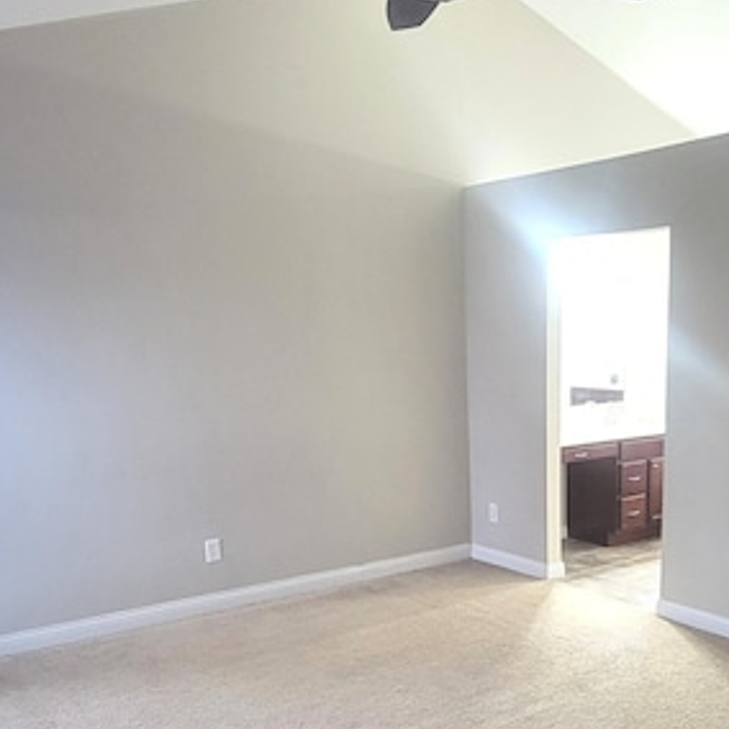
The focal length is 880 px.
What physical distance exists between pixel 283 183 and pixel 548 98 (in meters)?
1.85

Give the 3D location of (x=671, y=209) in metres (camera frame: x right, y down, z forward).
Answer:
(1.46, -0.72, 4.19)

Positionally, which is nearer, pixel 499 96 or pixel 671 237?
pixel 671 237

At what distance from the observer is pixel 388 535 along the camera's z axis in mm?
5341

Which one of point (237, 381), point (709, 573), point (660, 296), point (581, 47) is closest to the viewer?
point (709, 573)

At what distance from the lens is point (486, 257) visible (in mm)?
5406

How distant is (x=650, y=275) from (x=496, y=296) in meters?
2.16

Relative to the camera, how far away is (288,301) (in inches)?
197

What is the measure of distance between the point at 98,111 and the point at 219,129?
0.57 m

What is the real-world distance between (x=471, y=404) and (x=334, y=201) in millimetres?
1443

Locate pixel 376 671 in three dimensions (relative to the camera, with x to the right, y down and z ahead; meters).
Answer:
(0.05, 1.36, 3.77)

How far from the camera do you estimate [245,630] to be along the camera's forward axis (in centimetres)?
445

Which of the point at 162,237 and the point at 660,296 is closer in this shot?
the point at 162,237

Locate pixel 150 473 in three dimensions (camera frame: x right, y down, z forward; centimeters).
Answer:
(-106, 58, 463)

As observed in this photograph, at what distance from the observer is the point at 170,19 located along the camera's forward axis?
4.62 m

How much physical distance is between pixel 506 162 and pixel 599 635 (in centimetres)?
300

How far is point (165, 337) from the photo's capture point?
15.3 ft

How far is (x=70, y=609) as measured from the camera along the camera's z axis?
14.6 ft

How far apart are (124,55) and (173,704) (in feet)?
9.66

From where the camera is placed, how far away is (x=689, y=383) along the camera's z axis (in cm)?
409

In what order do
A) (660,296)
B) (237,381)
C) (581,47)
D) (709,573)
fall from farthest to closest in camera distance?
(660,296), (581,47), (237,381), (709,573)

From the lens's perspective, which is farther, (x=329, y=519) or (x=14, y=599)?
(x=329, y=519)

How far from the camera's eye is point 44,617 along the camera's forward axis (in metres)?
4.39
